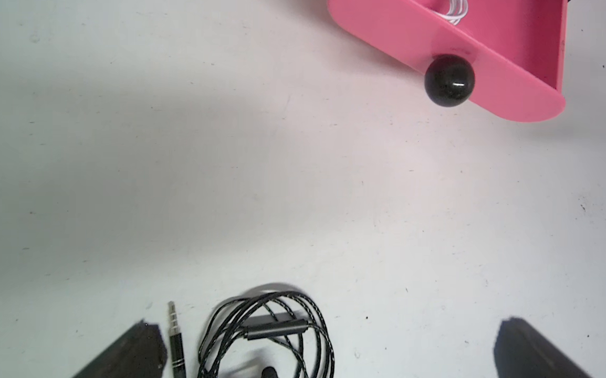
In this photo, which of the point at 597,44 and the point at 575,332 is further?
the point at 597,44

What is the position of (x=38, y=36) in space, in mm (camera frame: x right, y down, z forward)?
(-148, -81, 202)

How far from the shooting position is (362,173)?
266 mm

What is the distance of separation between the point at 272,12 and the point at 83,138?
0.499 feet

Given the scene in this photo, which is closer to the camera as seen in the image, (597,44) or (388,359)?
(388,359)

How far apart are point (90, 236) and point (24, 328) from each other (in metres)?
0.043

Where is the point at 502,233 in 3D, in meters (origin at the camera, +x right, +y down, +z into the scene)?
(0.179, 0.036, 0.309)

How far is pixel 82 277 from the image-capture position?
194 millimetres

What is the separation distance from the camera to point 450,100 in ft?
0.677

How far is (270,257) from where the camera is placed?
0.230 meters

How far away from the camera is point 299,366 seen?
22.4 cm

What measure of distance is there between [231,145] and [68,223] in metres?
0.092

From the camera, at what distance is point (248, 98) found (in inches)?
9.56

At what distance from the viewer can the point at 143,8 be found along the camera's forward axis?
8.91 inches

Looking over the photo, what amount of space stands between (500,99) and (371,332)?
6.77 inches

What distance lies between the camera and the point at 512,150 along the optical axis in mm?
337

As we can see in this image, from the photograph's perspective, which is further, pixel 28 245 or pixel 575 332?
pixel 575 332
